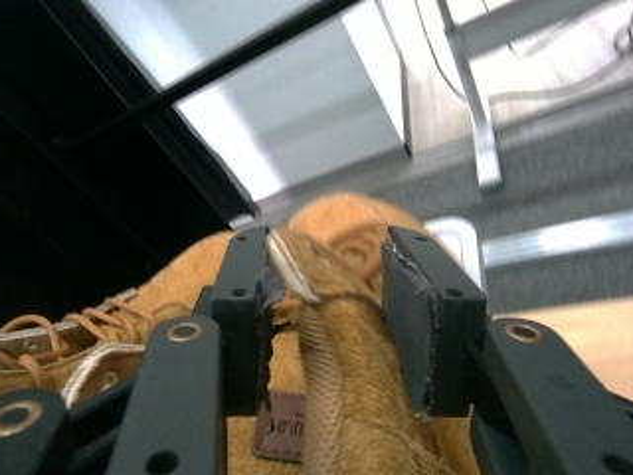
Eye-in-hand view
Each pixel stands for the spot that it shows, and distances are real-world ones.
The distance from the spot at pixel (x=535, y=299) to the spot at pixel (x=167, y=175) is 1.17 m.
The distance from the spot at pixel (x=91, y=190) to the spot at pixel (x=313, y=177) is 0.88 m.
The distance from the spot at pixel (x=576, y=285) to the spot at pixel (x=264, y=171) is 1.23 m.
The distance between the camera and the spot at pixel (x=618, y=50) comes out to 1.54 m.
